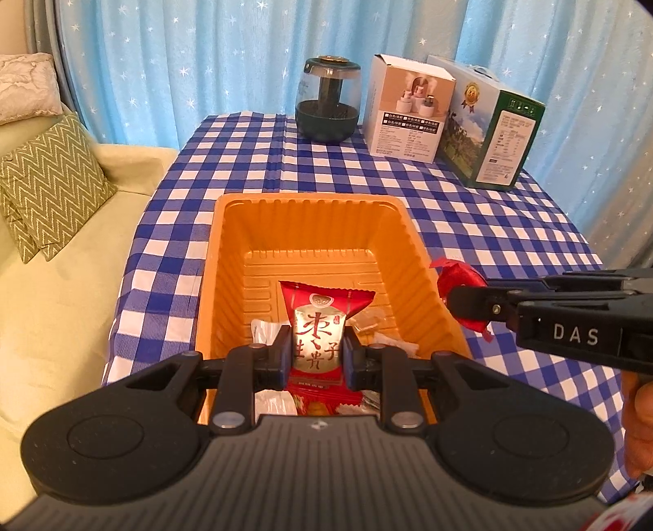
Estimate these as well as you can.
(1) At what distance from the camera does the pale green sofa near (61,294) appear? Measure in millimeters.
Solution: Depth: 628 mm.
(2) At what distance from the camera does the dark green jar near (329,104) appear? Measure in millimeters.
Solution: Depth: 527 mm.
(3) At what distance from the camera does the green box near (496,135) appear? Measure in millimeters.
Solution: Depth: 437 mm.
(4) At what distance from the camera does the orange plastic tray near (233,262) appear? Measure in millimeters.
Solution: Depth: 306 mm.
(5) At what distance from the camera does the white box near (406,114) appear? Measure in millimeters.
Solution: Depth: 496 mm.
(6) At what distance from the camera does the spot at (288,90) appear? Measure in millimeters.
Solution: Depth: 772 mm.
